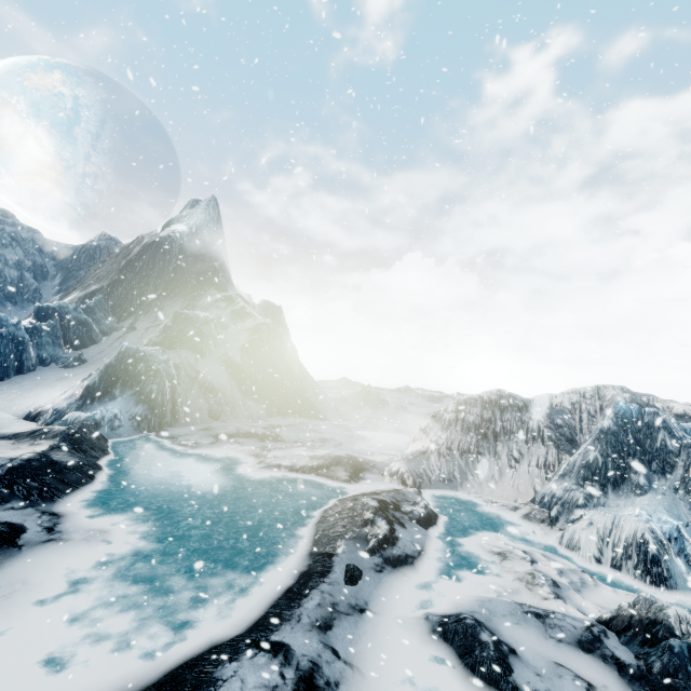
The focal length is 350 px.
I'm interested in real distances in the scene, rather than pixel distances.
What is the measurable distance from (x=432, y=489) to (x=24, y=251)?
9250 cm

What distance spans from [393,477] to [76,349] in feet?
119

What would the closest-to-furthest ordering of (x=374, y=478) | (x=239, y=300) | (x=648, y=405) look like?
(x=374, y=478) → (x=648, y=405) → (x=239, y=300)

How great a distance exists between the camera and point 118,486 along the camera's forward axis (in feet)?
47.3

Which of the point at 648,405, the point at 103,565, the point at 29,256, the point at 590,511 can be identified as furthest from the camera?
the point at 29,256

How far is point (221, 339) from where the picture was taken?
38781mm

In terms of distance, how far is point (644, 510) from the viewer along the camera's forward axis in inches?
503

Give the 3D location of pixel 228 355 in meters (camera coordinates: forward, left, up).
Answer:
(35.81, 12.14, -1.06)

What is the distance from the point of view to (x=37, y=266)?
7025 cm

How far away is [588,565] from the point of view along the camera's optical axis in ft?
36.1

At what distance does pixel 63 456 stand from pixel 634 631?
20403 mm

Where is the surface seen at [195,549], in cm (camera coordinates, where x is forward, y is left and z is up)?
(1029, 445, -606)

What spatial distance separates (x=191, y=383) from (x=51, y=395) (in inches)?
383

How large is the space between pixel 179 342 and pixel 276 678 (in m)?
33.3

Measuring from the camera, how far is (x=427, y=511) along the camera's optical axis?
13.4 metres

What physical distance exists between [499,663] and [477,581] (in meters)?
3.41

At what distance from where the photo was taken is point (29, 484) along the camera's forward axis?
39.4ft

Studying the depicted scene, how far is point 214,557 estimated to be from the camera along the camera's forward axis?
991cm

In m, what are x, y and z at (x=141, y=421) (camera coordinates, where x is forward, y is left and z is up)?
(24.11, 14.20, -5.31)

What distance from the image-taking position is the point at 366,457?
875 inches

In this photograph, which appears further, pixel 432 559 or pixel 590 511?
pixel 590 511

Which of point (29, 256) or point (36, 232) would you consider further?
point (36, 232)
